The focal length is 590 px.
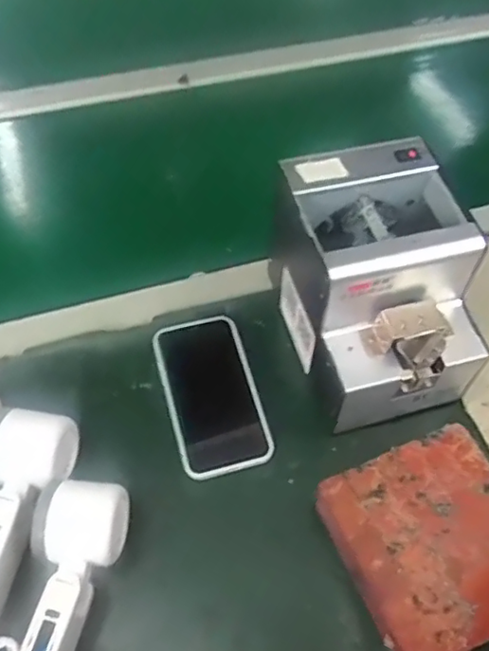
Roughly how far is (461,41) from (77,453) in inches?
30.97

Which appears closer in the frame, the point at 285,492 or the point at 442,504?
the point at 442,504

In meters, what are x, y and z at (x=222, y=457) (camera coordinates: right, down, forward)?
(-0.018, 0.107, 0.469)

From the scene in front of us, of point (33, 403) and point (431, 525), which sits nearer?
point (431, 525)

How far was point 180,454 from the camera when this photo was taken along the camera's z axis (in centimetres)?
47.1

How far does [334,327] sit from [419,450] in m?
0.116

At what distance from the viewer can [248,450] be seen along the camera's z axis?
471 mm

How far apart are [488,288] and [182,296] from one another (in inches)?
11.78

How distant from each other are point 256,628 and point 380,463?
0.149 m

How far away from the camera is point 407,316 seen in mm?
431

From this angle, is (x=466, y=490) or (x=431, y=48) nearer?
(x=466, y=490)

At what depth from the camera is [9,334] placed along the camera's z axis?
544 mm

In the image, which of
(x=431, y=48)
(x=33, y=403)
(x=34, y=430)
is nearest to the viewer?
(x=34, y=430)

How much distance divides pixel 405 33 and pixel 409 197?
50.2 cm

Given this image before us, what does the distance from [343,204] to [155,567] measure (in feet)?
1.023

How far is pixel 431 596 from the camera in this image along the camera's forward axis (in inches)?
14.75

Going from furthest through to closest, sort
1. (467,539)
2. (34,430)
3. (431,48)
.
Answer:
(431,48)
(34,430)
(467,539)

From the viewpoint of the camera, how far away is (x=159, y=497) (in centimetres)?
44.6

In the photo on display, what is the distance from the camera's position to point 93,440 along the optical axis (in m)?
0.470

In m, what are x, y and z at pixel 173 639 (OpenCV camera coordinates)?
(-0.050, 0.220, 0.397)

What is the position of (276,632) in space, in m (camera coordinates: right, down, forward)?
(0.022, 0.218, 0.398)

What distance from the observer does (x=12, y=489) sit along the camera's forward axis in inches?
16.55

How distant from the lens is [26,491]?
42.3 cm
